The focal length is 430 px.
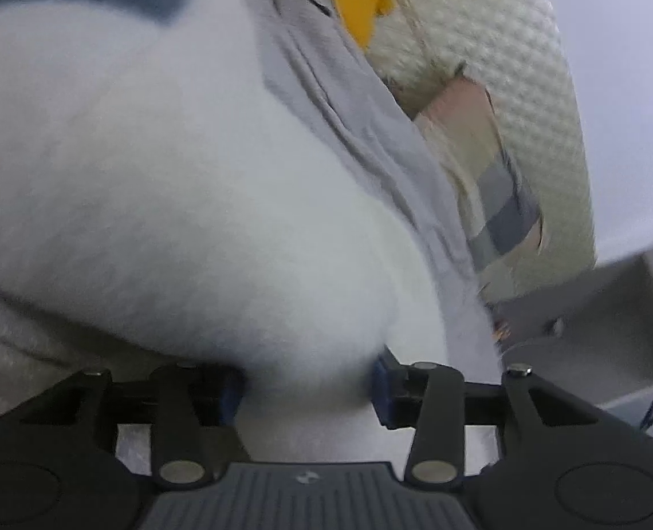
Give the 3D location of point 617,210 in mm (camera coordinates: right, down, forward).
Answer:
(1177, -206, 1438)

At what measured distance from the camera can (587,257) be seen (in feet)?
4.842

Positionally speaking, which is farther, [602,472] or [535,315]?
[535,315]

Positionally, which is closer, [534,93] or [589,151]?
[534,93]

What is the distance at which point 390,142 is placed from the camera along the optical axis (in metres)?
0.687

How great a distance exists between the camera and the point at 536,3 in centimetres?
85.9

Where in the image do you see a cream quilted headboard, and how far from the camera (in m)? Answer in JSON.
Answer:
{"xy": [510, 28], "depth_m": 0.920}

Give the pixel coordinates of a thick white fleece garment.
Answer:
[150, 184]

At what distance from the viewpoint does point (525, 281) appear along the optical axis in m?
1.569

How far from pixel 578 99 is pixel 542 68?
232 mm

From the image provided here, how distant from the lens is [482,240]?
1216 mm

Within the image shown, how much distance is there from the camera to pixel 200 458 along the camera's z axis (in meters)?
0.066

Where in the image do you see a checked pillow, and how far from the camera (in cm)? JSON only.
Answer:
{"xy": [492, 184], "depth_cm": 111.0}

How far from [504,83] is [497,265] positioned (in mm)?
589

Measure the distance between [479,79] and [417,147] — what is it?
0.379 m

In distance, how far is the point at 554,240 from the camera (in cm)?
140.3

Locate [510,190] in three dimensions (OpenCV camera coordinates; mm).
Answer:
(538, -212, 1164)

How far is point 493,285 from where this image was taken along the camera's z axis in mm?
1578

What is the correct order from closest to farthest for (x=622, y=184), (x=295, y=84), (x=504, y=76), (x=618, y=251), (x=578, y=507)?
(x=578, y=507)
(x=295, y=84)
(x=504, y=76)
(x=622, y=184)
(x=618, y=251)

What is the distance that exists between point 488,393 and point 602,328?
81.86 inches
